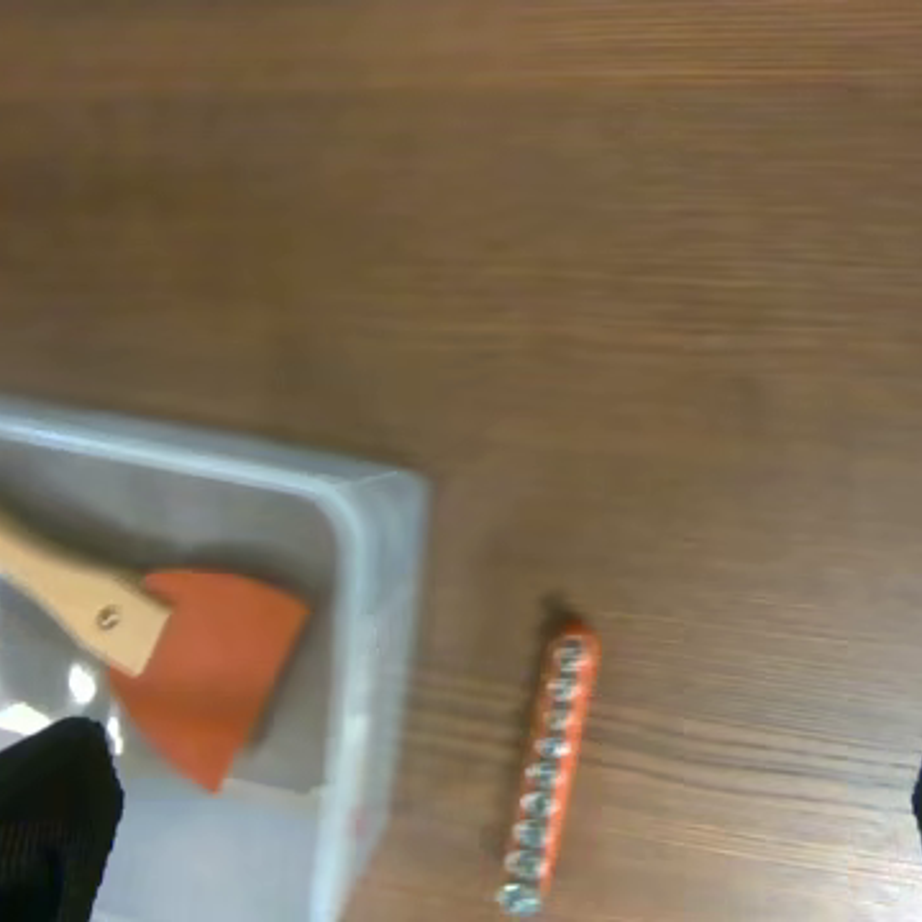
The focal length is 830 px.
**Question:** Tool tip moves 10 cm along its heading. Still short of the handle at pixel [96, 603] afterwards?
**Answer:** Yep.

**Question:** How far ahead of the fingertips is the wooden utensil at pixel [193, 628], measured along the gripper's pointing direction? Answer in centimeters. Roughly is fine. Reply in plain English.
**Answer:** Approx. 22 cm.

**Question:** Determine whether the wooden utensil at pixel [193, 628] is positioned to the right of the gripper in the frame.
**Answer:** Nope.

**Question:** The handle at pixel [96, 603] — left of the gripper or not?
**Answer:** Yep.

